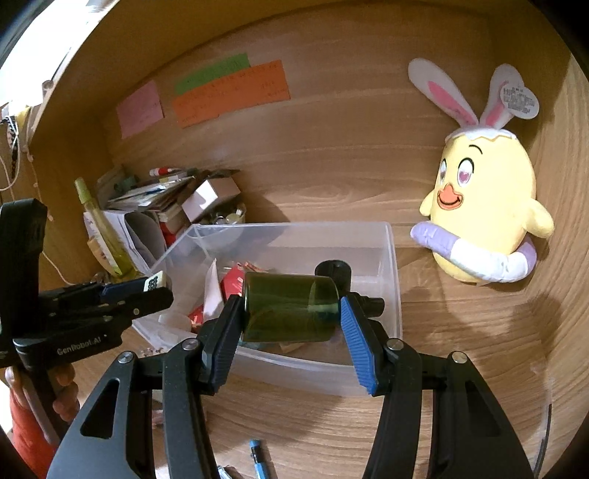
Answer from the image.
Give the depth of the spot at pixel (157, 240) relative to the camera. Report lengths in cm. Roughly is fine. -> 33cm
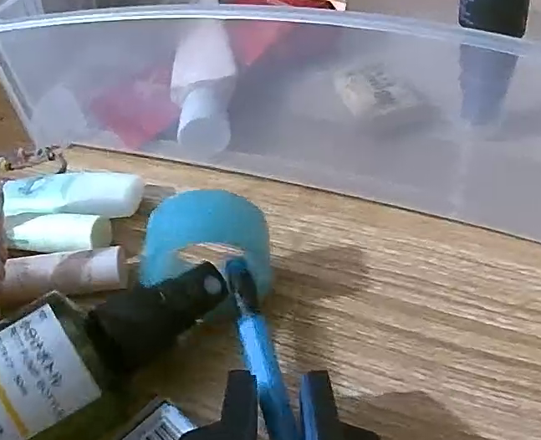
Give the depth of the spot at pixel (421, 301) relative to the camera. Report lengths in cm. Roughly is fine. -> 16cm
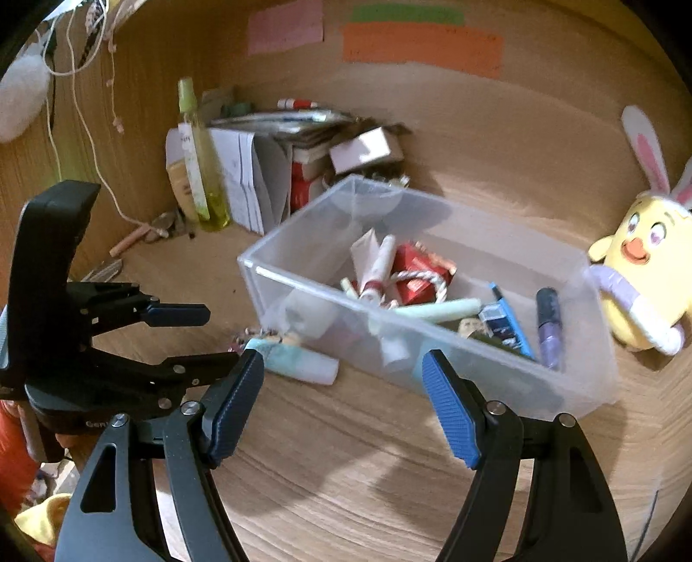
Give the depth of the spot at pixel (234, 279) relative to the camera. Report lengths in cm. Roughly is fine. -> 27cm
